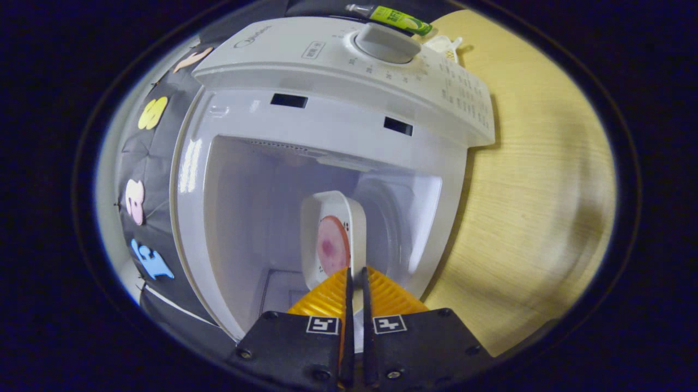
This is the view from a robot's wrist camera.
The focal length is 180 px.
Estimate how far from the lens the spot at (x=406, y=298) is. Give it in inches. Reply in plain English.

From the lens, the spot at (x=406, y=298) is about 3.5in away.

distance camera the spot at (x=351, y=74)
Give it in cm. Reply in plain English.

Seen from the camera, the spot at (x=351, y=74) lies at a depth of 6.7cm.

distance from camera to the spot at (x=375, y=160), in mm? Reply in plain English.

The range from the camera to the spot at (x=375, y=160) is 114mm.

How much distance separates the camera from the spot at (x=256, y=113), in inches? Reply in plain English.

From the viewpoint of this photo, the spot at (x=256, y=113) is 3.3in away.

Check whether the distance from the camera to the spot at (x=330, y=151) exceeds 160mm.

No.

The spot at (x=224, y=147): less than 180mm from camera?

Yes.

